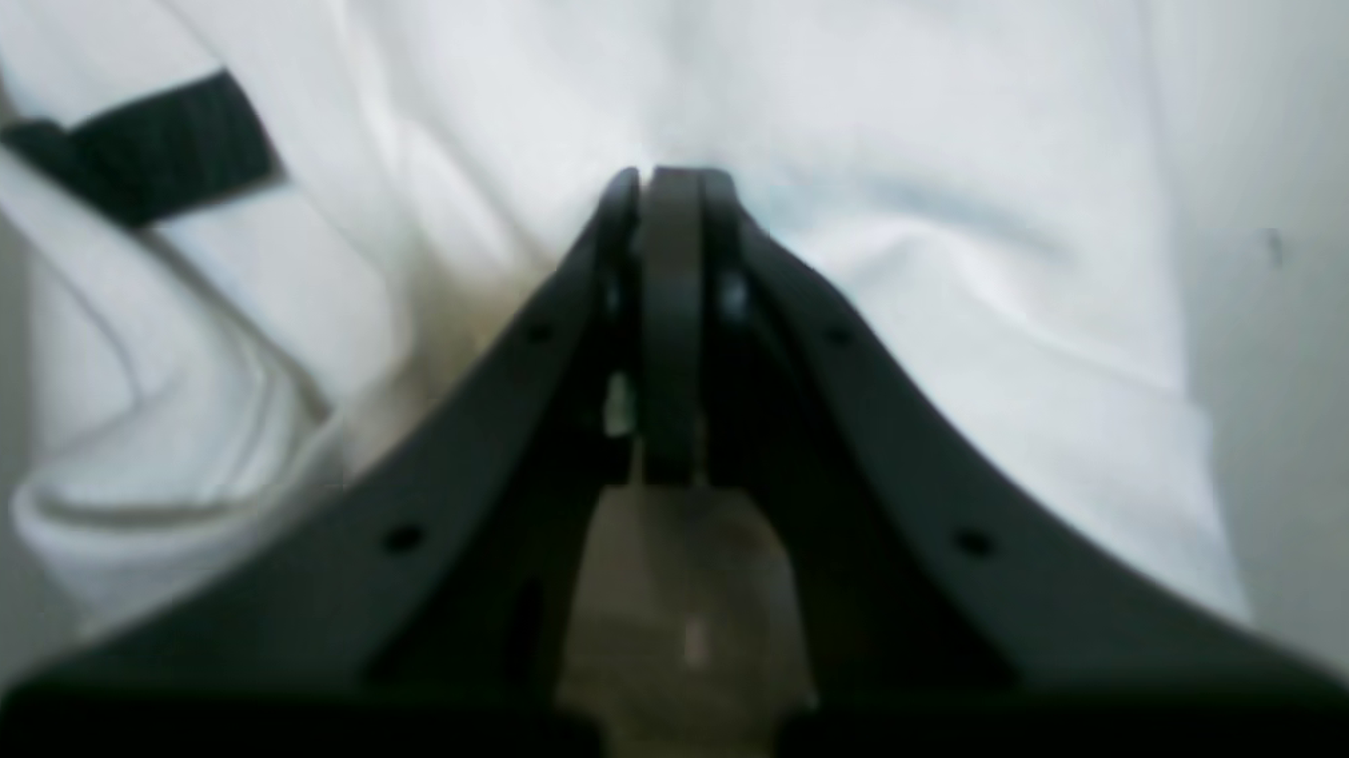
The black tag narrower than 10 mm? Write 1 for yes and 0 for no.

0

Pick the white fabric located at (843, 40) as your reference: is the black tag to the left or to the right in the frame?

Left.

